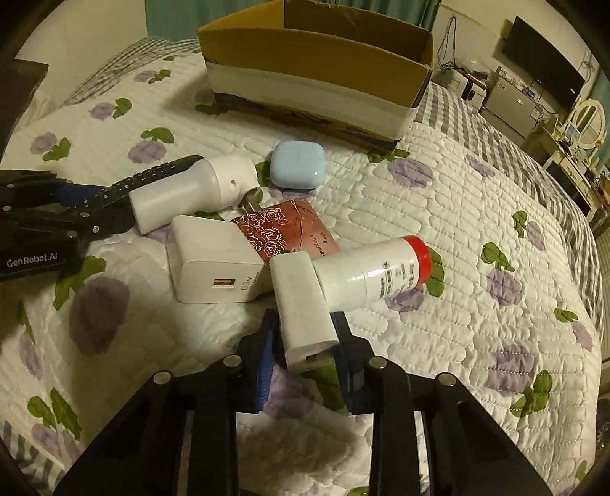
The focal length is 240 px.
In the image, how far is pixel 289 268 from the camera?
10.9 cm

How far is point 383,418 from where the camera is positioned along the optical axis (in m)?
0.046

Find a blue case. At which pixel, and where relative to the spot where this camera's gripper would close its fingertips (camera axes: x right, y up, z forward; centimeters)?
[297, 164], offset (-0.7, 11.4, 6.1)

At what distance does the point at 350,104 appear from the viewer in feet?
0.553

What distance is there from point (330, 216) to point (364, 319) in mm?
86

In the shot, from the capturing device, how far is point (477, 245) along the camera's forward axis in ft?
0.568

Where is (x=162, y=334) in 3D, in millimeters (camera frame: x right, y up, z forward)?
(-70, -39, 96)

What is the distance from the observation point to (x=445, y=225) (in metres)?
0.180

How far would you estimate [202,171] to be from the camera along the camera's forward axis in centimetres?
14.6

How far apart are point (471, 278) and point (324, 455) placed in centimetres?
16.8

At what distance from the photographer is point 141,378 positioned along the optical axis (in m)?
0.078

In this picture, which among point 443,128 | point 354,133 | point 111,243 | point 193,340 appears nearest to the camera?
point 193,340

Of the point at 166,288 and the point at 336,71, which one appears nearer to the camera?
the point at 166,288

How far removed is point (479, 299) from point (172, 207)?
0.238 m

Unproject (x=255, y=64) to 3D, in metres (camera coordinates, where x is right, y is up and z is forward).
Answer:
(-0.044, 0.172, 0.156)

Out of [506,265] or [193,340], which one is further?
[506,265]

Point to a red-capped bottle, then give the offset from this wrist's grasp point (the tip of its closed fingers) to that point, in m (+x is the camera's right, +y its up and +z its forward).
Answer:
(378, 273), offset (0.039, 0.027, -0.005)

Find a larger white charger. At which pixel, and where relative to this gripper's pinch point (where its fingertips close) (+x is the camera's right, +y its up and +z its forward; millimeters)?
(214,263), offset (-45, 33, -21)

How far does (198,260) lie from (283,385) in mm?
72

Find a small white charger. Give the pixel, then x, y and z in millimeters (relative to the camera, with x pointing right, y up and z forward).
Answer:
[301, 305], at (-1, -20, 95)

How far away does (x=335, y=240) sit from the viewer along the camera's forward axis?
0.570ft
